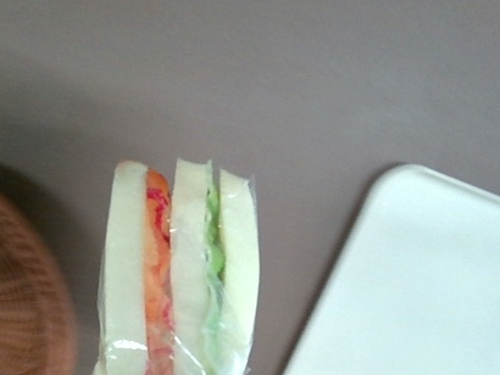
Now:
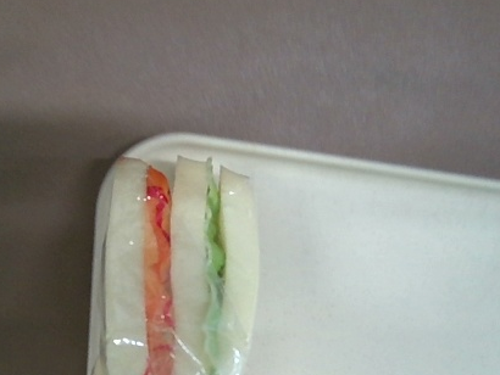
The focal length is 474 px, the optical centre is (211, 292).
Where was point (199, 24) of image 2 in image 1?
[445, 115]
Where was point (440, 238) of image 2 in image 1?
out of view
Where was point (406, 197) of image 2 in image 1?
out of view
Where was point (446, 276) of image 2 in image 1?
out of view
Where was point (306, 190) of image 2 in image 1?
[467, 205]
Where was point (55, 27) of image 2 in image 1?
[381, 102]
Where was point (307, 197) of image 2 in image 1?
[466, 208]
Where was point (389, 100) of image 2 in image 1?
out of view
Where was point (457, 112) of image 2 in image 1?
out of view
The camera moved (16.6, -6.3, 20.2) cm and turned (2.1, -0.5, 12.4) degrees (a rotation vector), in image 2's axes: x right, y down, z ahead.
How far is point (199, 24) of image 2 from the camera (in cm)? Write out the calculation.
In image 1: (445, 115)
Lens distortion: small
Without the rotation = (445, 115) rotated by (-2.1, 0.5, -12.4) degrees = (405, 88)
Shift in x = 405 - 199 = 206 px
Pixels from centre = 405 - 211 = 194 px
Depth = (focal length · move right - pixels from centre · move ahead) / shift = (474 · 16.6 - 194 · 20.2) / 206 = (7868.4 - 3918.8) / 206 = 3949.6 / 206 = 19.2 cm
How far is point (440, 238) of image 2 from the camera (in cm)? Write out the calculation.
In image 1: out of view, so can't triangulate
Depth by eye ≈ 22.9 cm
